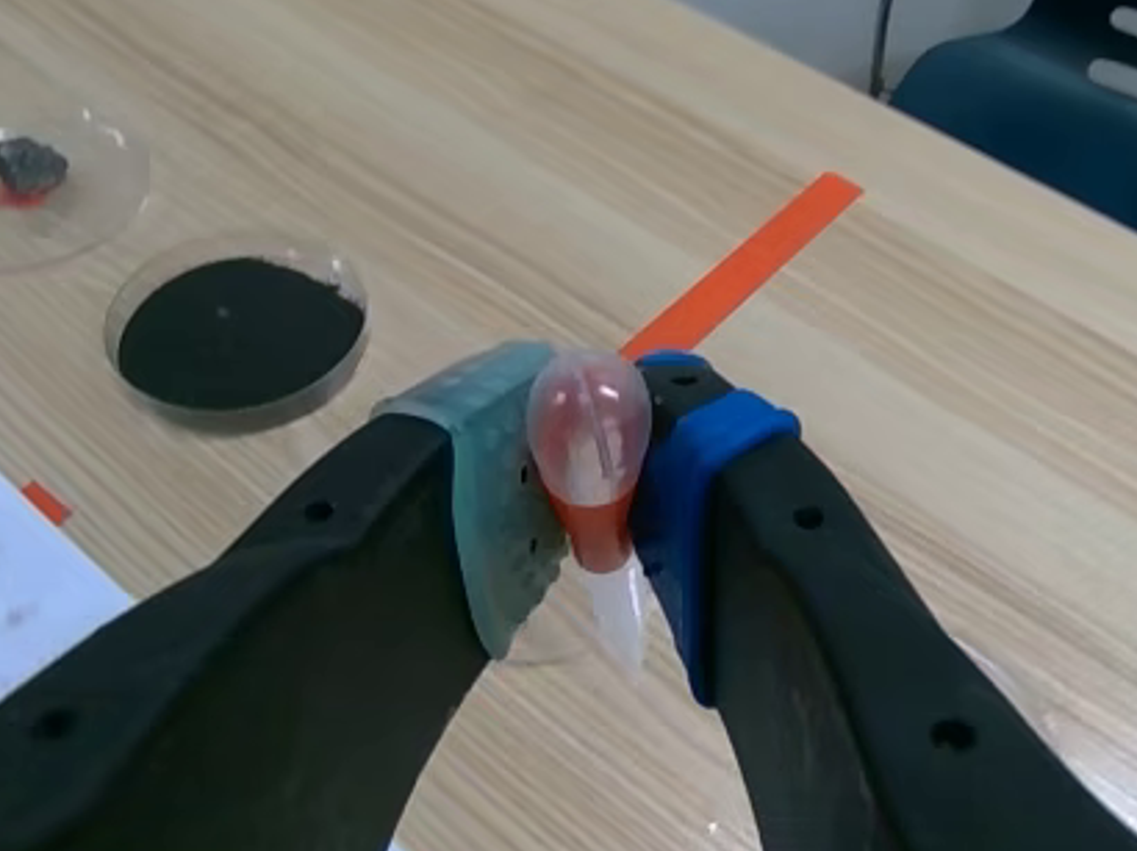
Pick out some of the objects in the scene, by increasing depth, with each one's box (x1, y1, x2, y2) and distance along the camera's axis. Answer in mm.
- clear petri dish: [505, 560, 599, 668]; 334 mm
- clear petri dish: [951, 635, 1059, 748]; 339 mm
- petri dish with black powder: [105, 236, 369, 430]; 391 mm
- orange tape strip: [621, 172, 862, 360]; 484 mm

